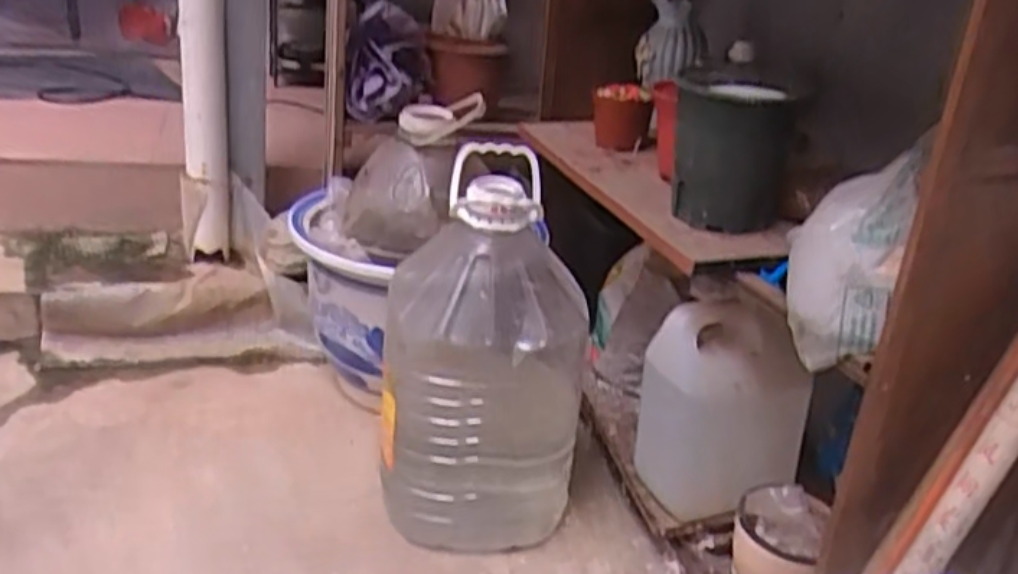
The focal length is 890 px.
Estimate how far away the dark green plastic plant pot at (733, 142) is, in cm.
104.5
